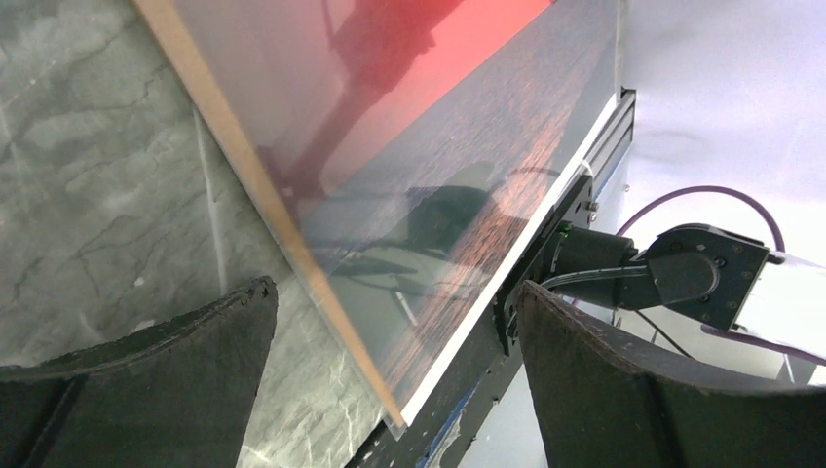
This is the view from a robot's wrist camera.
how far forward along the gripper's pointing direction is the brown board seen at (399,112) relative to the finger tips I'd say 3 inches.
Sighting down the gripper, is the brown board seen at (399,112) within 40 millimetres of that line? Yes.
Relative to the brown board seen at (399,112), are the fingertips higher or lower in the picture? The fingertips are lower in the picture.
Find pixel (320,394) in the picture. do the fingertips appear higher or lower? The fingertips are higher in the picture.
